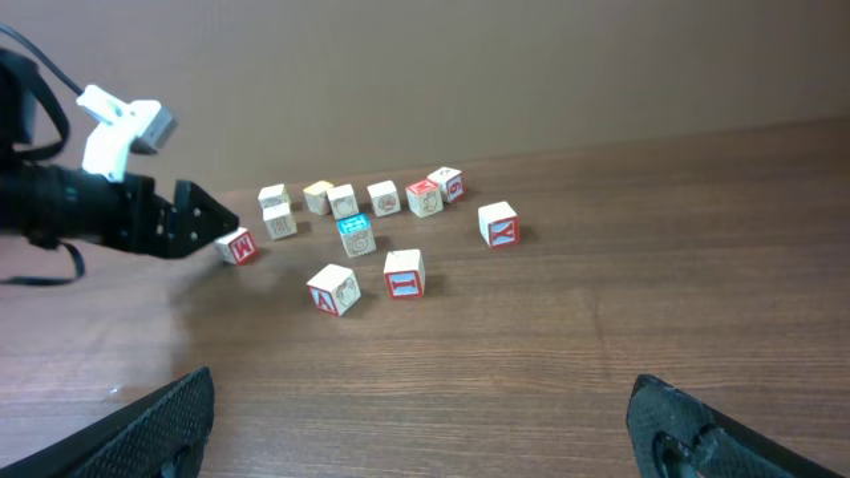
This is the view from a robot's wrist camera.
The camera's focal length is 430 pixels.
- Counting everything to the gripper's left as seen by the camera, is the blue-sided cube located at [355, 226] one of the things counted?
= yes
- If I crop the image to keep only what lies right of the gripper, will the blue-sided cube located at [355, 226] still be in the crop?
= no
